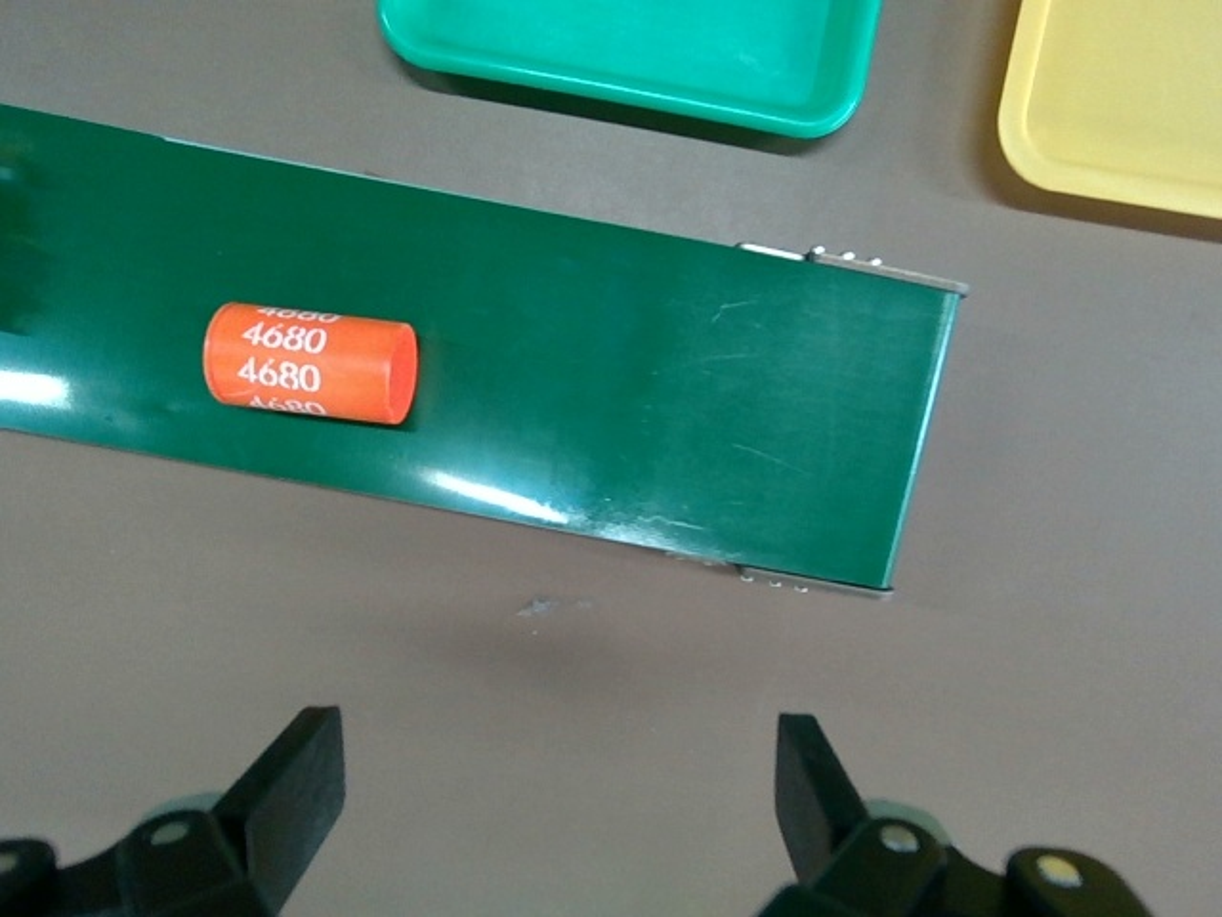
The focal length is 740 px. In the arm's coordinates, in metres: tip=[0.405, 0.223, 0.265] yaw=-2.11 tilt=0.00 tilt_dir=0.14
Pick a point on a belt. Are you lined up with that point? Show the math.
Belt: pixel (575, 365)
Where the gripper would land: (590, 536)
Offset right in the picture ≈ -0.006 m
Offset up in the picture ≈ 0.084 m
Picture right, in the arm's axes = (cos(yaw), sin(yaw)) = (cos(-2.11), sin(-2.11)) = (-0.513, -0.858)
Picture up, in the arm's axes = (-sin(yaw), cos(yaw)) = (0.858, -0.513)
Move = offset right × picture right + offset up × picture up = -0.006 × (-0.513, -0.858) + 0.084 × (0.858, -0.513) = (0.075, -0.038) m
Goal = tip + move = (0.405, 0.223) + (0.075, -0.038) = (0.480, 0.185) m
Distance to move = √(0.075² + (-0.038)²) = 0.084 m
Lined up (within 0.02 m)? 0.084 ≥ 0.02, so no
